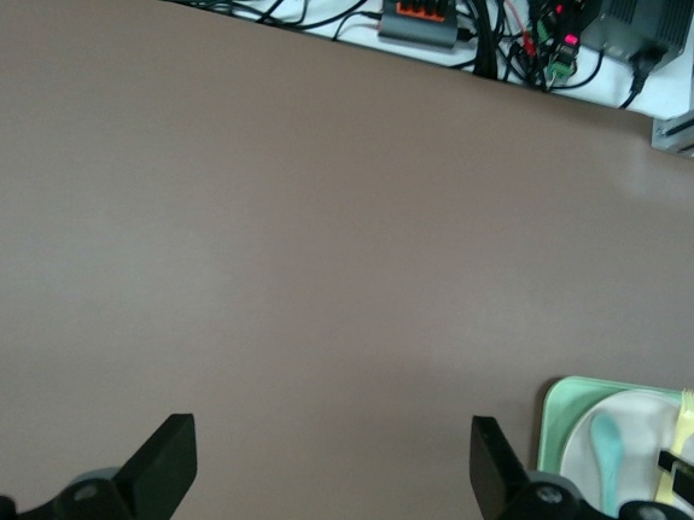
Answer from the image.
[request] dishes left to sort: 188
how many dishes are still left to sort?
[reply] there are 188 dishes left to sort.
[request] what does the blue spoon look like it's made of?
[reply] plastic, by the look of it
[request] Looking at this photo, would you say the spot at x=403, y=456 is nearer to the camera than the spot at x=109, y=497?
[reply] No
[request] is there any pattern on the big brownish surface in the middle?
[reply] no, it looks plain and smooth with just a soft sheen.
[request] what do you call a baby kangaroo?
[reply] a joey
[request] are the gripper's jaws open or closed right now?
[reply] they're open, with a wide gap between them.
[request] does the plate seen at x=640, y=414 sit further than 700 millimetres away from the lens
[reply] No
